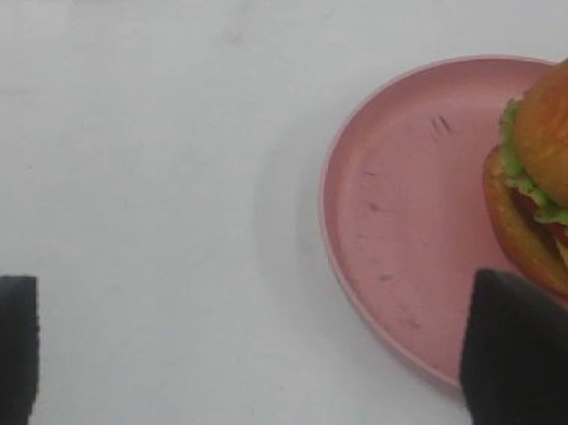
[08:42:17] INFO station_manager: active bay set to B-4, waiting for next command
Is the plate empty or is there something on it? The plate has something on it.
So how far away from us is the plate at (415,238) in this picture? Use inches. 15.3in.
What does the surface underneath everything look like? It is a plain white surface with some faint marks.
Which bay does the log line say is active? Bay B-4
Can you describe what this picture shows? A burger with lettuce sits on a round pink plate on a white surface, with dark gripper fingers at the lower edges of the view.
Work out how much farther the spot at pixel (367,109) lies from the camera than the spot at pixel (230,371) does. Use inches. Depth difference is 2.4in.
